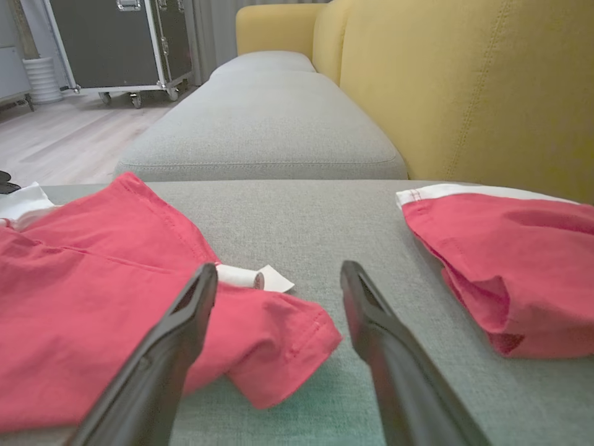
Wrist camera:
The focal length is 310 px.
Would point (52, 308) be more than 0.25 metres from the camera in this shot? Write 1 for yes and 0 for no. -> 0
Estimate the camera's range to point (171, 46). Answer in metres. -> I'd estimate 2.4 metres.
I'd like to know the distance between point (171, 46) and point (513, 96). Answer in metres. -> About 2.7 metres.
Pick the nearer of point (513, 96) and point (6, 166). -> Point (513, 96), it seems.
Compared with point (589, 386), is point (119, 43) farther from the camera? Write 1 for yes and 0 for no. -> 1
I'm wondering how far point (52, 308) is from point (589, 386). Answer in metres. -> Around 0.3 metres, point to point.
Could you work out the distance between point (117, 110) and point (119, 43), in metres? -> approx 0.5 metres
